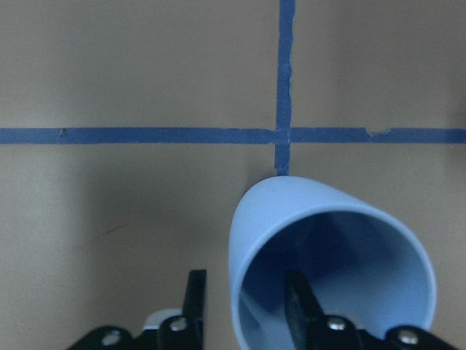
Prompt: Let me know the depth of the cup at pixel (x=367, y=267). A rough figure will do.
Response: 0.18 metres

Prompt: Is the cup at pixel (x=367, y=267) within 0.033 metres of the gripper's line of approach?
Response: nope

